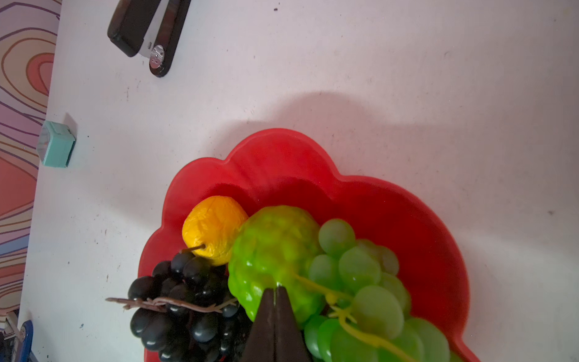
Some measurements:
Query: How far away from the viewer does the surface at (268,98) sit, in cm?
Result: Approx. 20 cm.
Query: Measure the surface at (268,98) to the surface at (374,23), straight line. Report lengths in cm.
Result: Approx. 10 cm.
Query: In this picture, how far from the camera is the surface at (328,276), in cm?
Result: Approx. 10 cm.
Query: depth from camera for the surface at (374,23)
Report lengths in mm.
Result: Approx. 168 mm.
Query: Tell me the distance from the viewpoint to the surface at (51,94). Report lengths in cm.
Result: Approx. 41 cm.
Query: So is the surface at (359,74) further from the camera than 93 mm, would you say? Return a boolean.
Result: True
